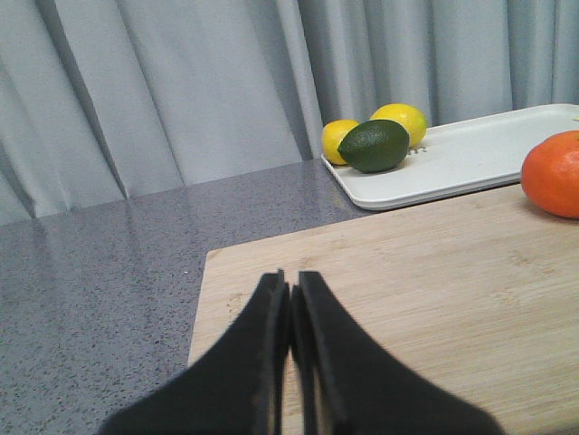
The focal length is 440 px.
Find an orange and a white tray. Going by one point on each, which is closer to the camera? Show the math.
Orange: pixel (549, 171), depth ≈ 31.3 cm
White tray: pixel (473, 154), depth ≈ 54.8 cm
Comparison: 31.3 < 54.8
Closer to the camera: orange
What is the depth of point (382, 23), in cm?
67.9
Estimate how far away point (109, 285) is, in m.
0.399
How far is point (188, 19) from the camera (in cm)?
60.8
